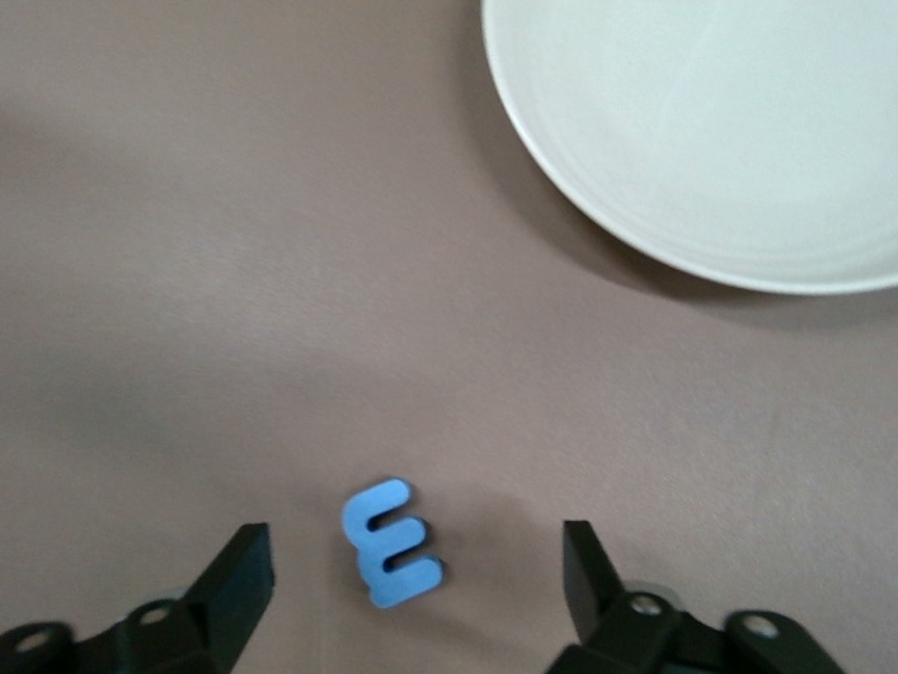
How far away is the cream plate at x=721, y=132 from the hand's fingertips? (in inches) Answer: 7.0 inches.
